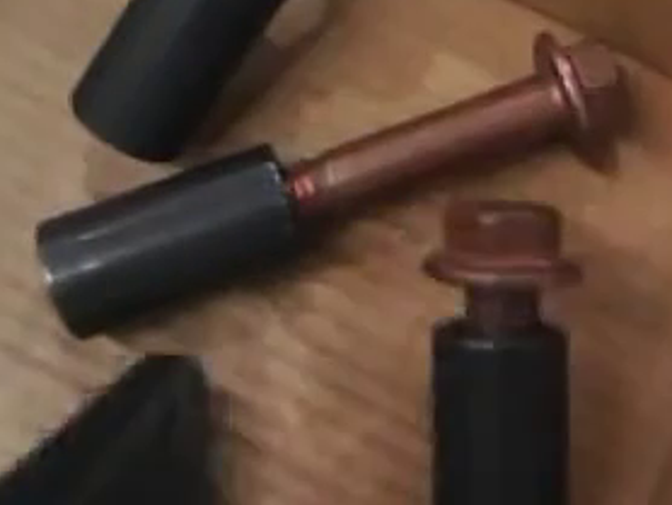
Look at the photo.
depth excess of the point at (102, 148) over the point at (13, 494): 9.4 centimetres
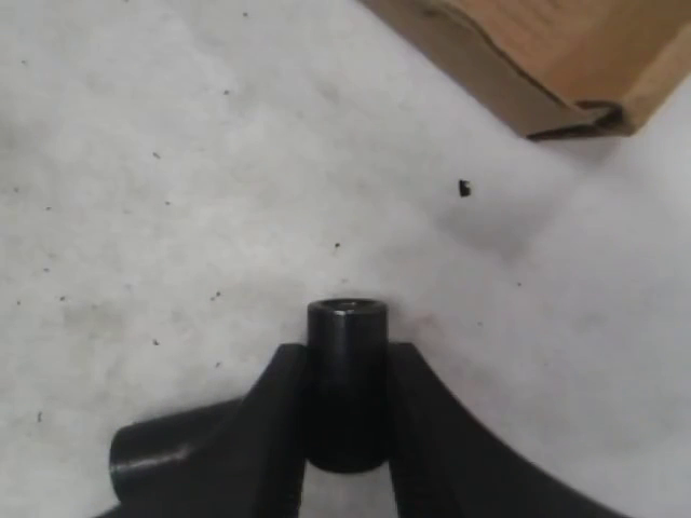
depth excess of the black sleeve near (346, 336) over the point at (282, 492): 3.1 centimetres
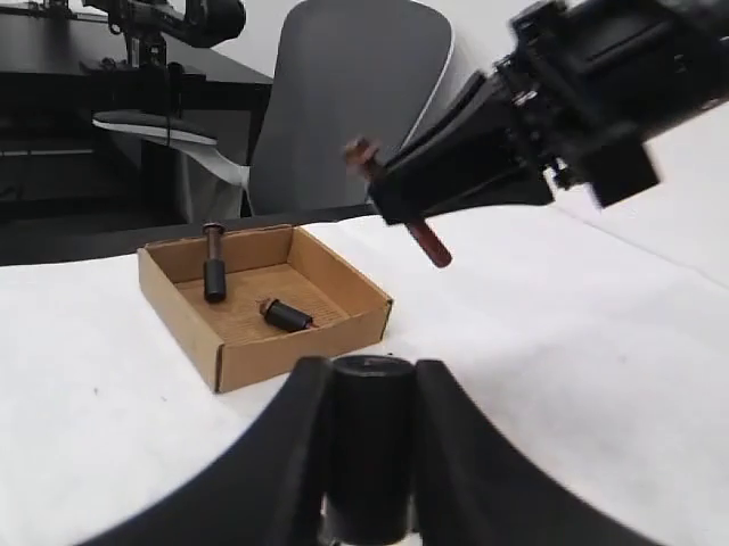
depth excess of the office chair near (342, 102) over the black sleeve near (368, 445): 96.5 centimetres
